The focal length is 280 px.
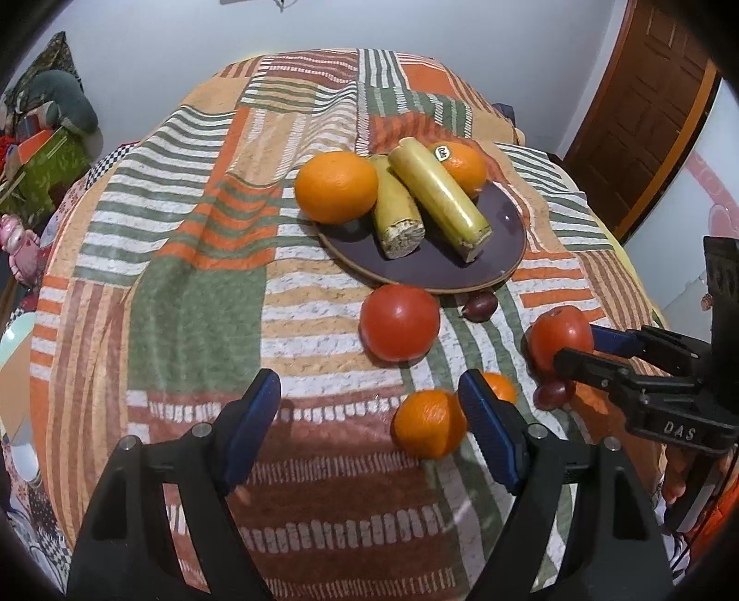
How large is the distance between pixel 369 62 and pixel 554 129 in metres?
1.82

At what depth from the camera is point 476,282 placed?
192mm

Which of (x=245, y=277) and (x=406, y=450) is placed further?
(x=245, y=277)

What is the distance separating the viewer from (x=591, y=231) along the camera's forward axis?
29.5 centimetres

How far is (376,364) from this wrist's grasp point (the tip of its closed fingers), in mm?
37

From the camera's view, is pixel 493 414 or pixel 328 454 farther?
pixel 328 454

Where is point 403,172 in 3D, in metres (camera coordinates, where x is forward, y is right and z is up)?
(0.213, 0.026, 0.101)

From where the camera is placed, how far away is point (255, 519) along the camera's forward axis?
0.10m

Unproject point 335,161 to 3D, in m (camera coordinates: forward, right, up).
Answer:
(0.188, -0.026, 0.099)

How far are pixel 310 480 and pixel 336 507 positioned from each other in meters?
0.02

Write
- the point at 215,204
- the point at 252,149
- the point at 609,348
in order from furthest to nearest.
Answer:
the point at 252,149, the point at 215,204, the point at 609,348

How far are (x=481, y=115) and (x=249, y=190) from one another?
453 millimetres

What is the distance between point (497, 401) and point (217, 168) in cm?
34.7

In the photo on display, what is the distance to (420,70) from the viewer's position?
48.6 cm

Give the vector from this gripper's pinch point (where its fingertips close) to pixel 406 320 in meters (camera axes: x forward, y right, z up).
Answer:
(0.018, 0.019, 0.023)

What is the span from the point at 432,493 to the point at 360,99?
486 millimetres

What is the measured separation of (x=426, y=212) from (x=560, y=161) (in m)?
2.27

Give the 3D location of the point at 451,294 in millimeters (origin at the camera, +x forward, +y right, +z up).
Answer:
(204, 59, 3)

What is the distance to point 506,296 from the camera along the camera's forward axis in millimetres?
203

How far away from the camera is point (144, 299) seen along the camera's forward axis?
15.2 cm

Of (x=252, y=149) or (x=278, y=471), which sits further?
(x=252, y=149)

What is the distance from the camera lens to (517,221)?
0.776 feet

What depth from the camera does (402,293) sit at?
0.510 ft

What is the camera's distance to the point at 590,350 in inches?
5.74

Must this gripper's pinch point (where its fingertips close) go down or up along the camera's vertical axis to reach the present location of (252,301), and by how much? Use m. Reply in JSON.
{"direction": "up", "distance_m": 0.032}

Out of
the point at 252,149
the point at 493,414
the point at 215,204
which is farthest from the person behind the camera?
the point at 252,149

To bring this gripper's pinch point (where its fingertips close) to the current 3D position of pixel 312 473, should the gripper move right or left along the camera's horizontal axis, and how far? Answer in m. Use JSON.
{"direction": "left", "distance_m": 0.030}
